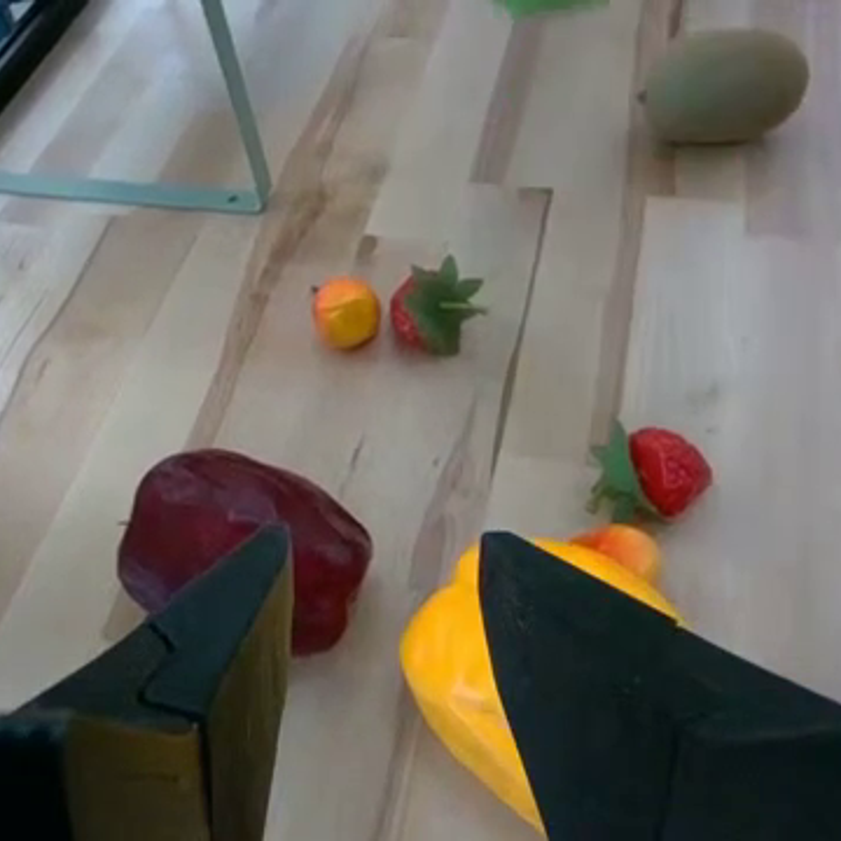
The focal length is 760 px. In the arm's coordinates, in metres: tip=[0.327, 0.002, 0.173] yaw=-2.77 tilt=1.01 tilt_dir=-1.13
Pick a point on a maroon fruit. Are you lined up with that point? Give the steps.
Maroon fruit: at (188, 524)
Going straight down, the gripper lands at: (412, 801)
Error right in the picture ≈ -0.064 m
Error up in the picture ≈ 0.070 m
Picture right, in the arm's axes = (cos(yaw), sin(yaw)) = (cos(-2.77), sin(-2.77)) = (-0.932, -0.363)
Picture up, in the arm's axes = (-sin(yaw), cos(yaw)) = (0.363, -0.932)
Move = error right × picture right + error up × picture up = -0.064 × (-0.932, -0.363) + 0.070 × (0.363, -0.932) = (0.085, -0.042) m
New position = tip + move = (0.327, 0.002) + (0.085, -0.042) = (0.412, -0.040) m
Length of the move = √(0.085² + (-0.042)²) = 0.095 m
Lined up (within 0.02 m)? 0.095 ≥ 0.02, so no
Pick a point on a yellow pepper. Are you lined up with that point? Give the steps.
Yellow pepper: at (456, 671)
Going straight down, the gripper lands at: (412, 801)
Error right in the picture ≈ 0.015 m
Error up in the picture ≈ 0.019 m
Picture right, in the arm's axes = (cos(yaw), sin(yaw)) = (cos(-2.77), sin(-2.77)) = (-0.932, -0.363)
Picture up, in the arm's axes = (-sin(yaw), cos(yaw)) = (0.363, -0.932)
Move = error right × picture right + error up × picture up = 0.015 × (-0.932, -0.363) + 0.019 × (0.363, -0.932) = (-0.007, -0.023) m
New position = tip + move = (0.327, 0.002) + (-0.007, -0.023) = (0.320, -0.021) m
Length of the move = √((-0.007)² + (-0.023)²) = 0.024 m
Lined up (within 0.02 m)? 0.024 ≥ 0.02, so no
